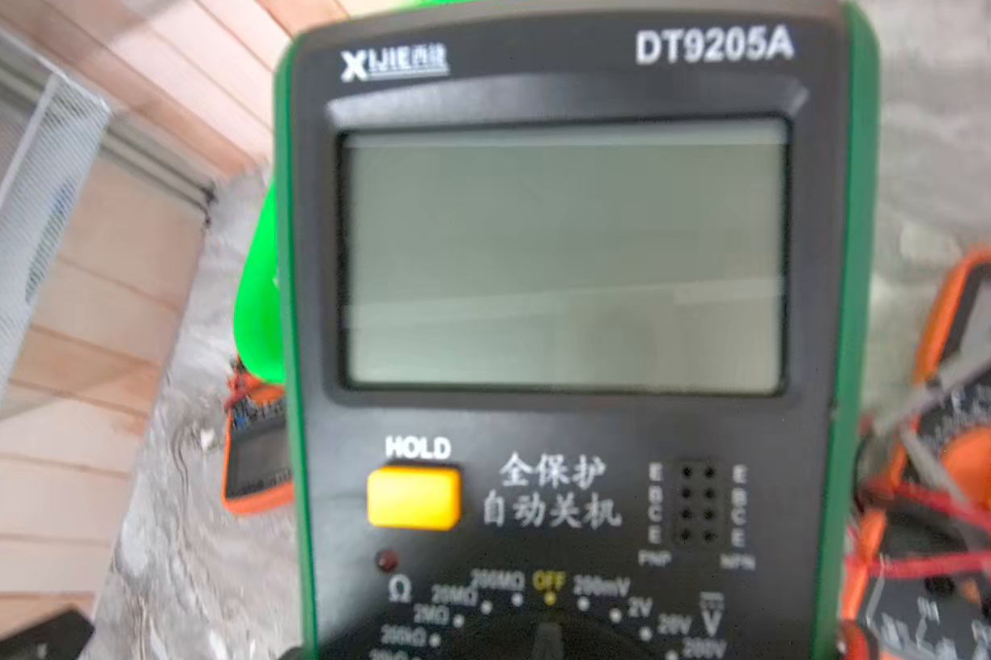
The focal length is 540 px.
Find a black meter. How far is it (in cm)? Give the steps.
Position in the image: (576, 209)
Endpoints: (291, 417), (857, 384)
Size in the image = sqrt((857 - 291)^2 + (417 - 384)^2) = 567 px
Actual size ≈ 8.0 cm
Distance = focal length * actual size / size in the image = 540 * 8.0 / 567 = 7.6 cm
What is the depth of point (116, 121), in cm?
58.7
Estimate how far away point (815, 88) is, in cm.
7.0
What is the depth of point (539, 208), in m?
0.076
